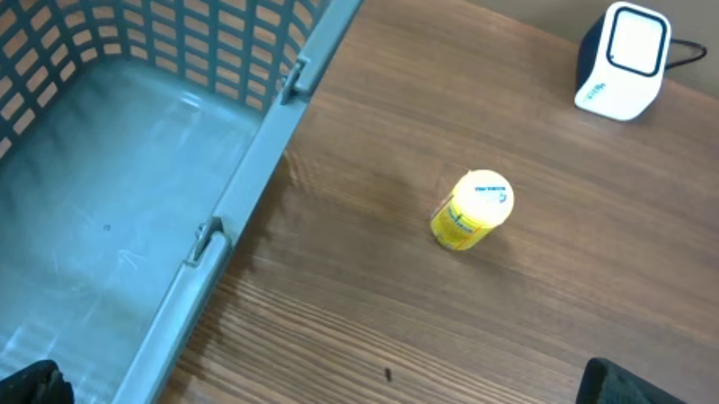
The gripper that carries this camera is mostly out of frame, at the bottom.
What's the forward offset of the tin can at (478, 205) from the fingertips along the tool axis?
14.3in
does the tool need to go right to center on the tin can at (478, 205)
yes
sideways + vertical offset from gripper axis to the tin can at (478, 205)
5.7in to the right, 5.5in down
